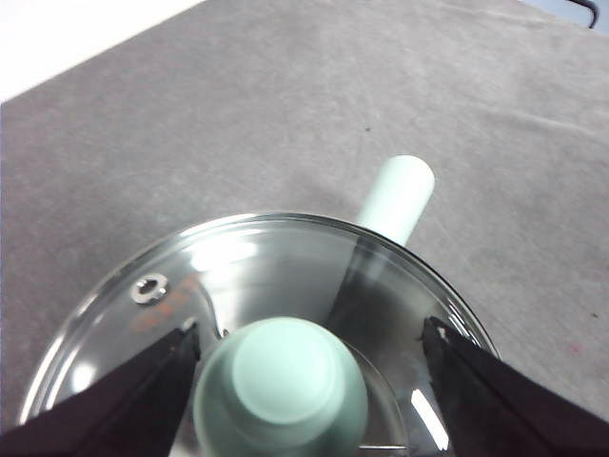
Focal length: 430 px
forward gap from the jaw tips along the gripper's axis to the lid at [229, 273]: 4.4 cm.
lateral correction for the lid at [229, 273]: Left.
